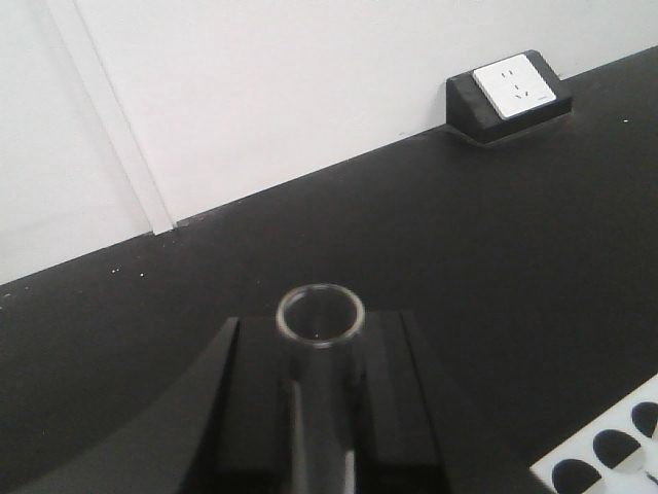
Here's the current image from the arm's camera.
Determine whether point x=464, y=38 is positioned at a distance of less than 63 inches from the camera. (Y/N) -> Y.
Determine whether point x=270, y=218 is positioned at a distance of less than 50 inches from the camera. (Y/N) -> Y.
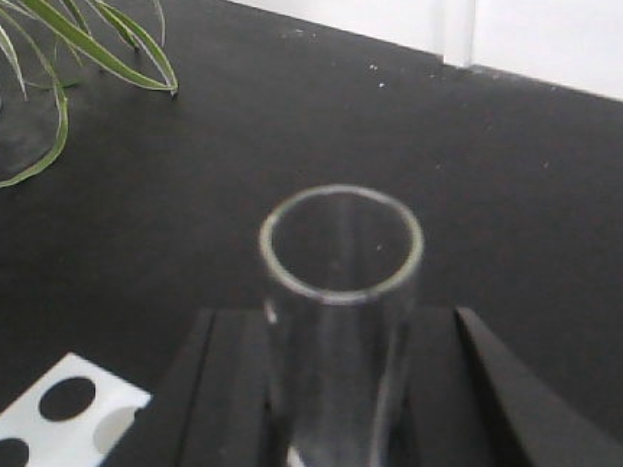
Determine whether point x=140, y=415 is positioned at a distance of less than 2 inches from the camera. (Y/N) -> N.
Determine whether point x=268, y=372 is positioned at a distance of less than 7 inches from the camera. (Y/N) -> Y.
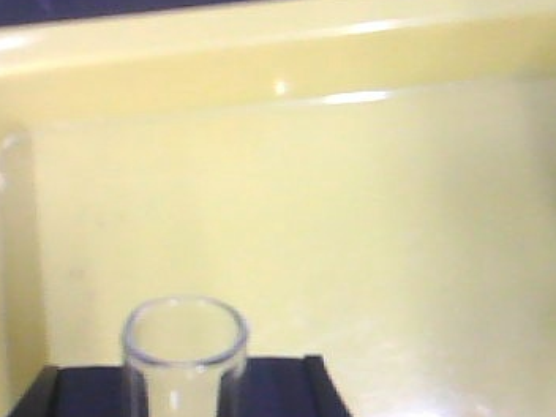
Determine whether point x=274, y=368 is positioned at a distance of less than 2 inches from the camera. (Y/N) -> N.
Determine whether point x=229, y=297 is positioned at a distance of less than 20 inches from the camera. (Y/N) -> Y.
